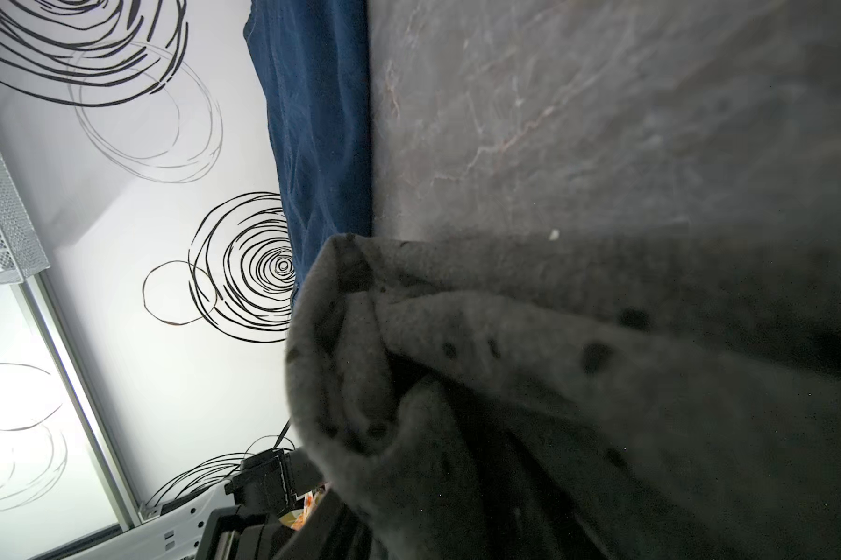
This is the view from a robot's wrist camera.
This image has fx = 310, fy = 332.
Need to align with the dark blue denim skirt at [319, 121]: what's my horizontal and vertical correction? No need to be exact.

Left: 72 mm, up: 83 mm

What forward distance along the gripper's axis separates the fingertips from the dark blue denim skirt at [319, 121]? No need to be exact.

139 mm

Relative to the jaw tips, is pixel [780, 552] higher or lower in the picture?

Lower

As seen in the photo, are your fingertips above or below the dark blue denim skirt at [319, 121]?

Below

